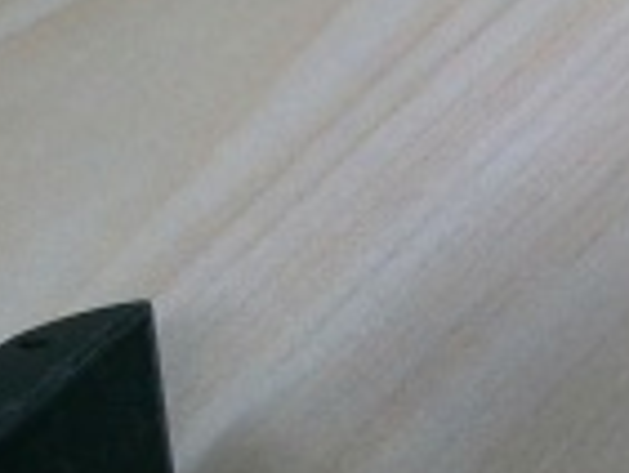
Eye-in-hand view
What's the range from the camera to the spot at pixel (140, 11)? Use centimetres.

13.8cm

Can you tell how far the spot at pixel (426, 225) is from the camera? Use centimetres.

11.3cm

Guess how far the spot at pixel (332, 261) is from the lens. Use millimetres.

113mm

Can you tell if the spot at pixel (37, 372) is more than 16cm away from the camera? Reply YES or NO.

NO

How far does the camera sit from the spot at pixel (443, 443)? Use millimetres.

100mm

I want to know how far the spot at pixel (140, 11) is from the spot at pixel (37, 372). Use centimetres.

7.2cm

